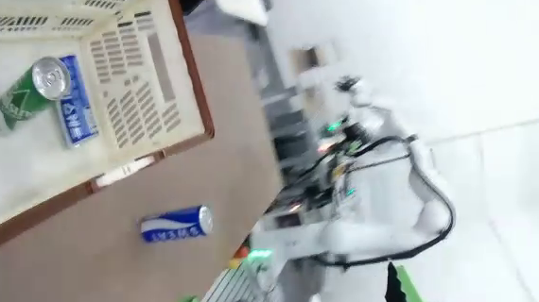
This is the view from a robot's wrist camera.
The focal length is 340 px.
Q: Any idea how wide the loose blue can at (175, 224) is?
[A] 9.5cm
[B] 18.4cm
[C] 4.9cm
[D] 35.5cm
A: C
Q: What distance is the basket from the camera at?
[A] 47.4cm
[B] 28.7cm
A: A
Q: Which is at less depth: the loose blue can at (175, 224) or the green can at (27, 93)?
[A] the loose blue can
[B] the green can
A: B
